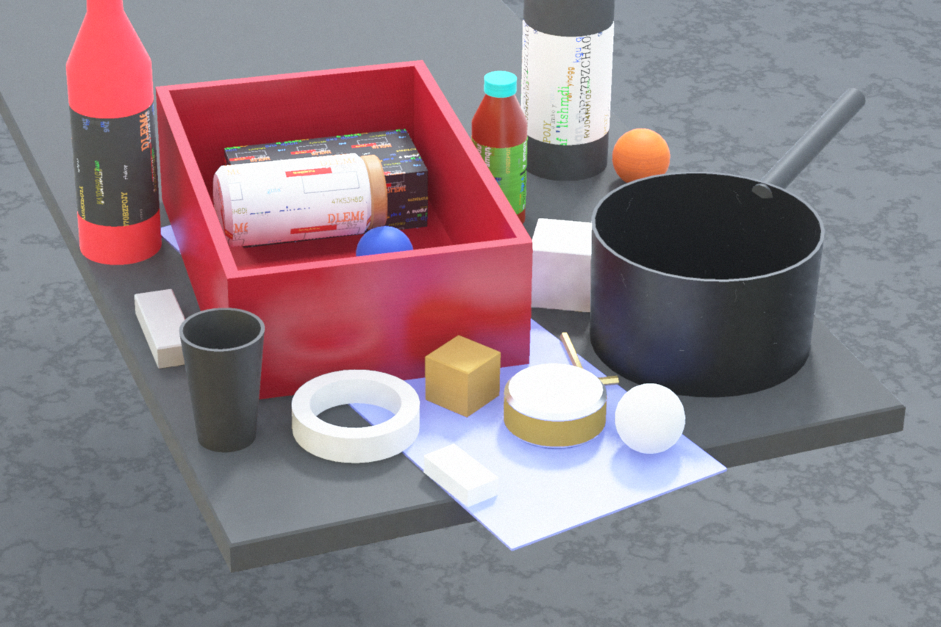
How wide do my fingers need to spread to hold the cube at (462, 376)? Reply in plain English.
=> Just about 6 centimeters.
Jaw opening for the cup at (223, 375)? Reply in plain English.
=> Looks like 6 centimeters.
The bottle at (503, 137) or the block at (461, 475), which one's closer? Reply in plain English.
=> The block is nearer.
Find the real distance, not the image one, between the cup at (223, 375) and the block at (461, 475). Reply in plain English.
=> I get 21 centimeters.
